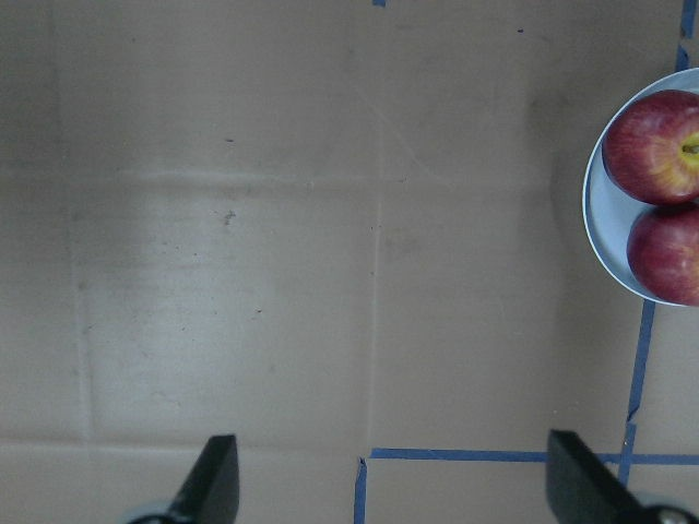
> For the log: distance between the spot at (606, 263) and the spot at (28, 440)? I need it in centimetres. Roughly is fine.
approx. 51 centimetres
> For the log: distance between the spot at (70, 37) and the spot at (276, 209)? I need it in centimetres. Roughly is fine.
approx. 20 centimetres
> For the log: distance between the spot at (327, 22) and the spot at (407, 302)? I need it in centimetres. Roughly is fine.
approx. 23 centimetres
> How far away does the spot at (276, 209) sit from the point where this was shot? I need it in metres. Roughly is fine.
approx. 0.40 metres
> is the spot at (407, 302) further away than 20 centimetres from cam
yep
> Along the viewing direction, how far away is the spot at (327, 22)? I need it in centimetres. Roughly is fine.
approx. 38 centimetres
